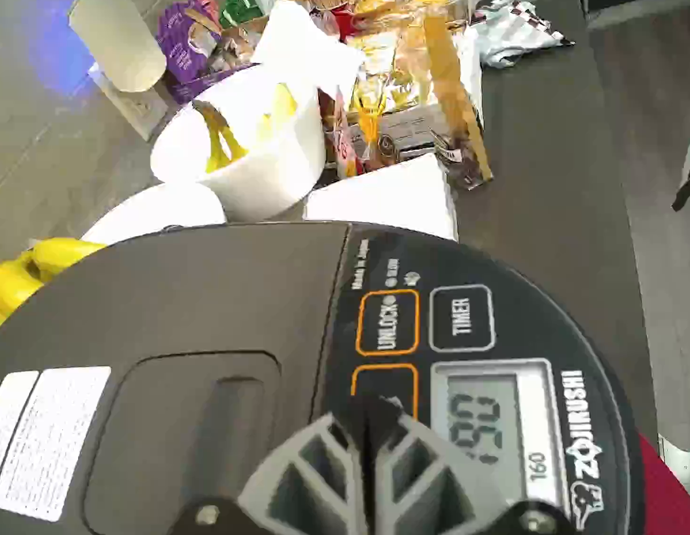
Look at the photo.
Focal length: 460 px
How much farther from the viewer is the surface at <259, 7> than the button at <382, 383>? (Unit: m) Format: JSON -> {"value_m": 0.639}
Please compute the straight-line distance between the surface at <400, 461> and the button at <382, 383>. (Unit: m) Format: JSON -> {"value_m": 0.031}
Where along the depth axis is the surface at <166, 480>, counting from the camera? (Unit: m) Format: JSON -> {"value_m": 0.121}
Can you tell how far the surface at <591, 486> is from the camera? (Unit: m) Format: JSON -> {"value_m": 0.092}
